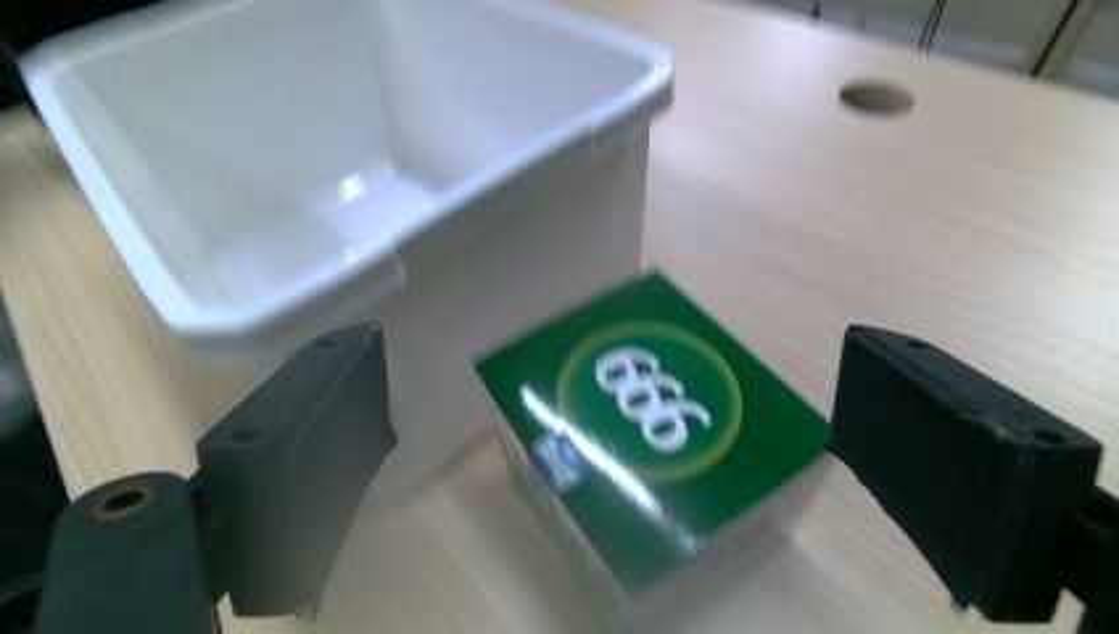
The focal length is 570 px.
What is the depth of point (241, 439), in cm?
6.5
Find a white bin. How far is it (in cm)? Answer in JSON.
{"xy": [352, 159], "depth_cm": 37.0}
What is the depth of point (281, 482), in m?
0.065
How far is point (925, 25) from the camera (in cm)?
169.4
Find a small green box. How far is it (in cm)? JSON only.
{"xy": [658, 437], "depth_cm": 16.3}
